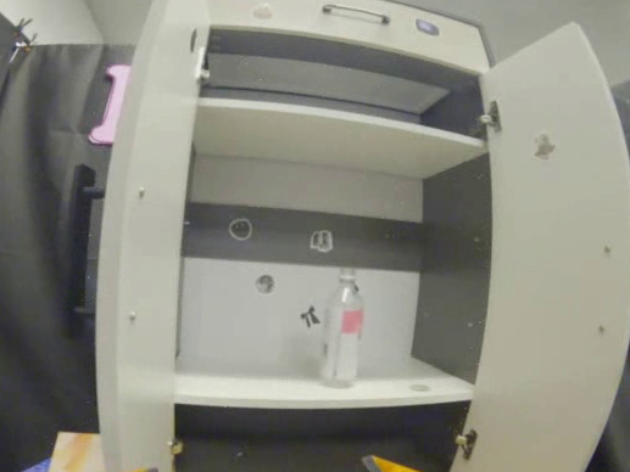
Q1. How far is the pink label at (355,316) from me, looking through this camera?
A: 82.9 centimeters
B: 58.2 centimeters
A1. B

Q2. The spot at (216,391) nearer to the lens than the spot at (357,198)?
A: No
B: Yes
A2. B

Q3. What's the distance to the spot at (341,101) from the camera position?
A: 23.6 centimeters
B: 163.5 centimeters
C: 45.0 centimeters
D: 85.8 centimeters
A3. D

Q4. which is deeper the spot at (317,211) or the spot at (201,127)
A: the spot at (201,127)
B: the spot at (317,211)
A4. B

